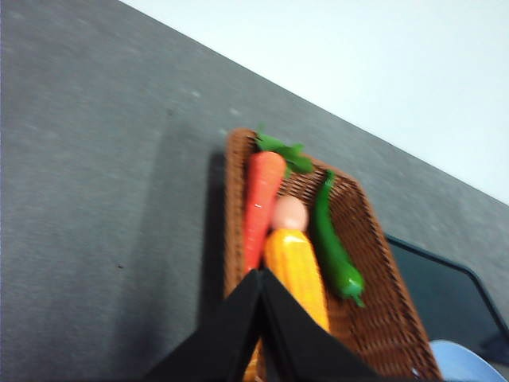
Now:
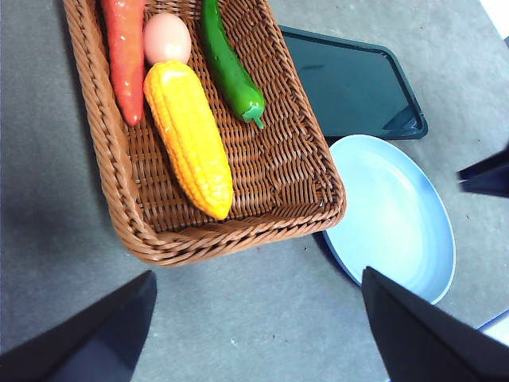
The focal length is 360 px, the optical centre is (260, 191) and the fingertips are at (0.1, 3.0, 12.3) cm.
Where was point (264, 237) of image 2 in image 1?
out of view
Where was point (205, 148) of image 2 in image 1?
[312, 307]
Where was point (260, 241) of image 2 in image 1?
out of view
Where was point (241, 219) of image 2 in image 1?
out of view
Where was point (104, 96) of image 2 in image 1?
[241, 240]
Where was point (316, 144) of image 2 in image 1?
[417, 336]
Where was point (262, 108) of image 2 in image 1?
[361, 287]
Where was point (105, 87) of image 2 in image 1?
[242, 235]
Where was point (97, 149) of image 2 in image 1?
[227, 281]
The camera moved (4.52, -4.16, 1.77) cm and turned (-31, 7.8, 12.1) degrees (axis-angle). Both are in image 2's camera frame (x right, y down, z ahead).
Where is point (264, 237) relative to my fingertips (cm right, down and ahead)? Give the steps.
Match in image 1: out of view, so can't triangulate
Estimated depth: about 26.3 cm
Right of the camera = (x - centre x) * depth / focal length = (264 - 260) * 26.3 / 360 = 0.3 cm
Down from the camera = (y - centre y) * depth / focal length = (237 - 191) * 26.3 / 360 = 3.4 cm
Offset = (right, down, depth) - fingertips = (0.3, 3.4, 26.3) - (0.1, 3.0, 12.3) = (0.2, 0.4, 14.0) cm
Between the fingers? no
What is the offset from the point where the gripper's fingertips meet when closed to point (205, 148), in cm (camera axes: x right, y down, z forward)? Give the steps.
Match in image 1: (312, 307)
Lens distortion: small
Without the rotation = (312, 307) rotated by (31, -7.8, -12.1) degrees = (263, 100)
Parallax in x = 263 - 205 = 58 px
Pixels from centre = 263 - 260 = 3 px
Depth = (focal length * move right - pixels from centre * move ahead) / parallax = (360 * 4.52 - 3 * 1.77) / 58 = (1627.2 - 5.31) / 58 = 1621.89 / 58 = 28.0 cm
Right of the camera = (x - centre x) * depth / focal length = (205 - 260) * 28.0 / 360 = -4.3 cm
Down from the camera = (y - centre y) * depth / focal length = (148 - 191) * 28.0 / 360 = -3.3 cm
Offset = (right, down, depth) - fingertips = (-4.3, -3.3, 28.0) - (0.1, 3.0, 12.3) = (-4.4, -6.3, 15.7) cm
Between the fingers? no
